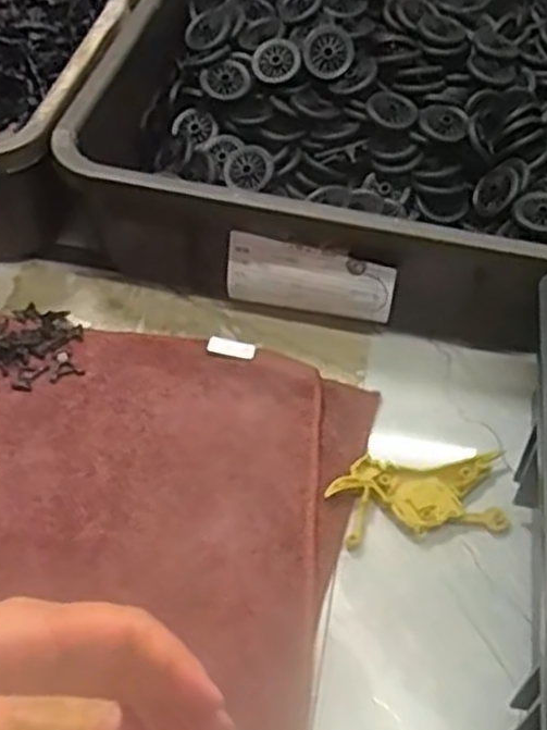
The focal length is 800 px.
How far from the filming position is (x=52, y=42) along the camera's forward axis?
658 millimetres

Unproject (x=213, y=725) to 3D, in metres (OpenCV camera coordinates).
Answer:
(-0.028, 0.170, 0.379)

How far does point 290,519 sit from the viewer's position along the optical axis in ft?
1.448

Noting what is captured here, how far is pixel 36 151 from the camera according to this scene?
494 mm

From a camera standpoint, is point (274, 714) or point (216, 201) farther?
point (216, 201)

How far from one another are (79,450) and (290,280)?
6.49 inches

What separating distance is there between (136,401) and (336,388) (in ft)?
0.403

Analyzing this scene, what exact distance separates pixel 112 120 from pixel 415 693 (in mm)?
401

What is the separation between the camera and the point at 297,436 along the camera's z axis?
0.473 m

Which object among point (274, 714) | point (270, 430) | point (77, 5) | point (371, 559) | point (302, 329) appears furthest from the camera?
point (77, 5)

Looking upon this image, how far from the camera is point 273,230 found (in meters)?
0.491

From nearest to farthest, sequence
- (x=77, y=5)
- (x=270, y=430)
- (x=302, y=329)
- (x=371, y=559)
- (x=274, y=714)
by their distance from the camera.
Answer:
1. (x=274, y=714)
2. (x=371, y=559)
3. (x=270, y=430)
4. (x=302, y=329)
5. (x=77, y=5)

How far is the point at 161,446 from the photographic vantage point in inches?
18.71

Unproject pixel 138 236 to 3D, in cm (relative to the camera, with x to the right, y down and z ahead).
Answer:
(-9.5, -9.1, 57.9)

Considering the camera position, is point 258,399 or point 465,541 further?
point 258,399

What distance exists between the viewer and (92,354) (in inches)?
20.17

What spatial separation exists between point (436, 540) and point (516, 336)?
0.515 feet

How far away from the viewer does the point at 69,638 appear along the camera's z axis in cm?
27.2

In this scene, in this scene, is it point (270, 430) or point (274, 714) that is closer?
point (274, 714)

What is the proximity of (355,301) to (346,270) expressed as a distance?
23 mm

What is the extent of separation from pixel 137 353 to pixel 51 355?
0.171 feet

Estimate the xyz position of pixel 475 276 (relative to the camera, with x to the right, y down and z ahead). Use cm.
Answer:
(12.6, -5.5, 49.5)

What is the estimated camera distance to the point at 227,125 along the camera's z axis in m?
0.604
